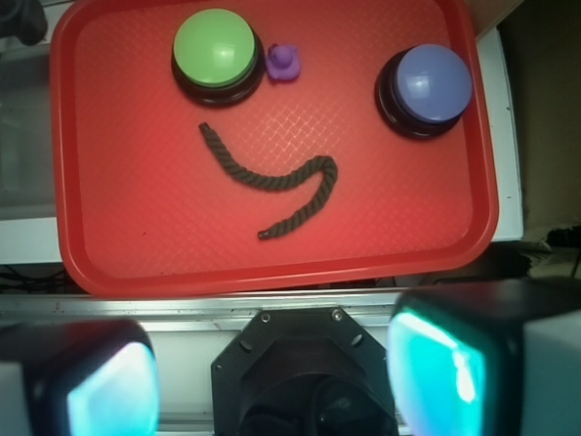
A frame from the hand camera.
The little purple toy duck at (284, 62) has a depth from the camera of 28.3 centimetres.
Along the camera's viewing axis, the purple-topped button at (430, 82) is 28.0 centimetres out.
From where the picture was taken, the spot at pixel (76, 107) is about 28.9 centimetres away.
